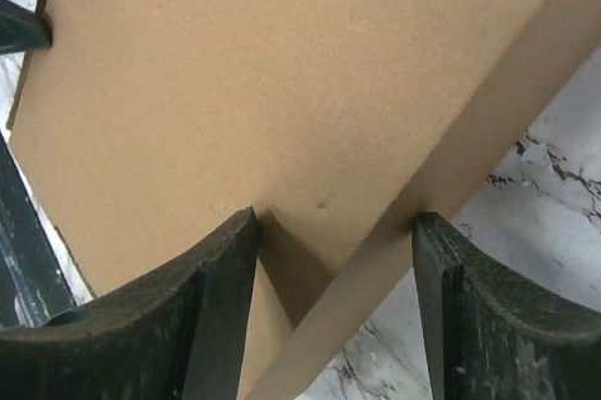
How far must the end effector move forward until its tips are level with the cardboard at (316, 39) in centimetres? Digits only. 2.6
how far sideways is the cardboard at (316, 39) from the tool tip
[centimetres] 0.4 to the left
